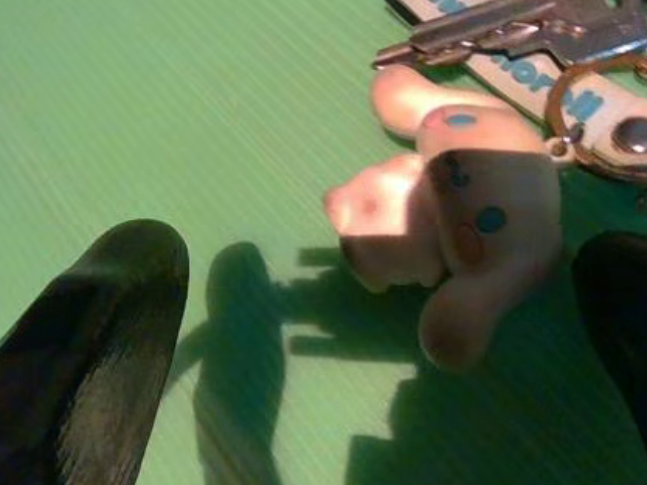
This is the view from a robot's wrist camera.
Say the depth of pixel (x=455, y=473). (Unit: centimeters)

Approx. 10.7 cm

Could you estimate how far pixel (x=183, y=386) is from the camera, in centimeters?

Approx. 13.0 cm

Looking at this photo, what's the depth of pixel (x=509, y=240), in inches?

Approx. 3.8 in

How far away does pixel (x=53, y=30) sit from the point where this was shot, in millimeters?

Approx. 174 mm

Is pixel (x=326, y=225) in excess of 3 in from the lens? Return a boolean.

True

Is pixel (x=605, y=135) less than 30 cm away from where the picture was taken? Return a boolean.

True

